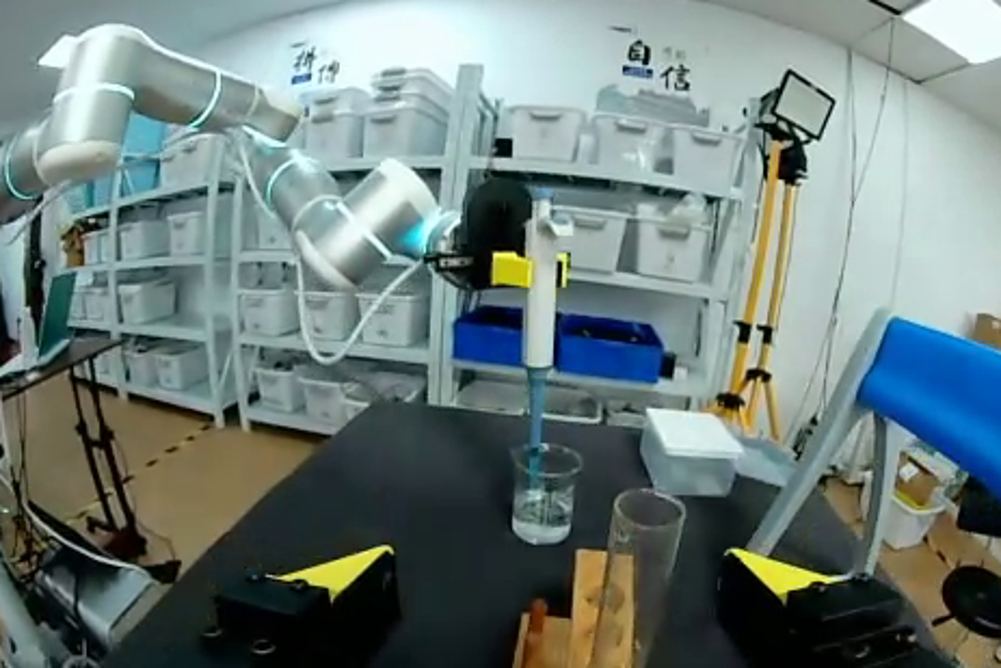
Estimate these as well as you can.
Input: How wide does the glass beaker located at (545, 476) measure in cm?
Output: I'd put it at 5.3 cm.
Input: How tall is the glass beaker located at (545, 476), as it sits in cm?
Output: I'd say 8.1 cm.
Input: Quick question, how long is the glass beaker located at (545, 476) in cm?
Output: 9.6 cm, roughly.
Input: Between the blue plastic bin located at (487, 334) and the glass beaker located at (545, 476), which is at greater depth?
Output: The blue plastic bin.
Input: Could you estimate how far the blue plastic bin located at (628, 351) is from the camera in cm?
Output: 177.2 cm or so.
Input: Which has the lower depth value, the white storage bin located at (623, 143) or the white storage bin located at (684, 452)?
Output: the white storage bin located at (684, 452)
